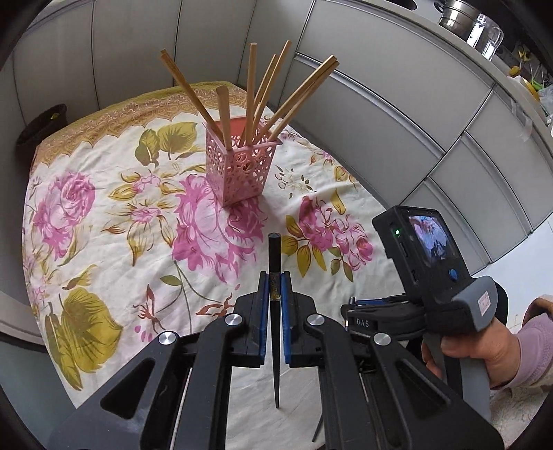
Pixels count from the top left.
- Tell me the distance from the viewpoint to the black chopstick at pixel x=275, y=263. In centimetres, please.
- About 11.9 centimetres.
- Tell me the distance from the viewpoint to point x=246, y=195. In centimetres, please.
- About 30.8 centimetres.
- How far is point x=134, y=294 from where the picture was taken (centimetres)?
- About 19.9 centimetres.
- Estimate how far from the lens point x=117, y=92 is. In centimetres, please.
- About 62.1 centimetres.
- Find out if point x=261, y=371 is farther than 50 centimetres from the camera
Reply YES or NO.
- NO.
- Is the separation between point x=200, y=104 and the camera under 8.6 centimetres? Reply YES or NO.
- NO.
